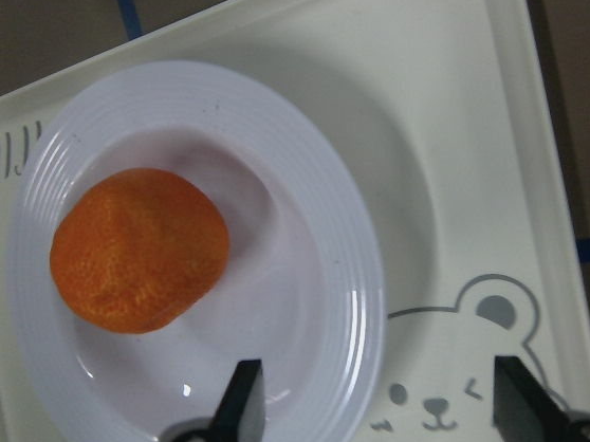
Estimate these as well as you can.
[request] Can you tell which is nearer the fingertips, the plate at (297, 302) or the orange? Answer in a sentence.
[reply] The answer is the plate.
